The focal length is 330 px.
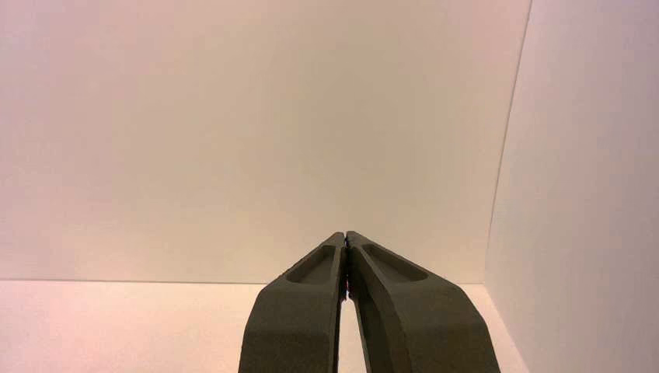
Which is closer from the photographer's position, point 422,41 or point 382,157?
point 422,41

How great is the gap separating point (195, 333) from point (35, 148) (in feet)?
1.261

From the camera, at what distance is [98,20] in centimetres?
44.8

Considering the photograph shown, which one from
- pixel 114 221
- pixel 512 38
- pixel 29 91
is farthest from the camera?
pixel 114 221

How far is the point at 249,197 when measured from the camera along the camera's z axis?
1.760 ft

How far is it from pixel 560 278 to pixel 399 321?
42.2 cm

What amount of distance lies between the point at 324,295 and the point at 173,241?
56.2 cm

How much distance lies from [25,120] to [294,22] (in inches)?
17.18

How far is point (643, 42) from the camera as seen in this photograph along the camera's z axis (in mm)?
286

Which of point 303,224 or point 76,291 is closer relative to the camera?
point 303,224

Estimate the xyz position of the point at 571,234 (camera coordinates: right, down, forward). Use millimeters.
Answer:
(277, 57, 373)

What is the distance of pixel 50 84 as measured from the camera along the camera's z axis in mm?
478

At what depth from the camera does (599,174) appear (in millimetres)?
333

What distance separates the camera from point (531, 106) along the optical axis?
17.12 inches

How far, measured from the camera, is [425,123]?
0.488 m

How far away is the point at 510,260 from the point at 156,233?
57.4 cm

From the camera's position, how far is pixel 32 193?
542mm

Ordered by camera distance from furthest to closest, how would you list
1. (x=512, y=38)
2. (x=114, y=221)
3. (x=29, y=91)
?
(x=114, y=221) → (x=29, y=91) → (x=512, y=38)

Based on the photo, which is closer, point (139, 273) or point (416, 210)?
point (416, 210)

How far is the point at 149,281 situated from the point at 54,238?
17.6 cm

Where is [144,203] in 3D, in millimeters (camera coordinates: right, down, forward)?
(-304, 31, 544)

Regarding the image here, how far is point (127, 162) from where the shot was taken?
51.9cm

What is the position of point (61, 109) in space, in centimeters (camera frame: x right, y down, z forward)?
(-40.0, -11.2, 49.1)
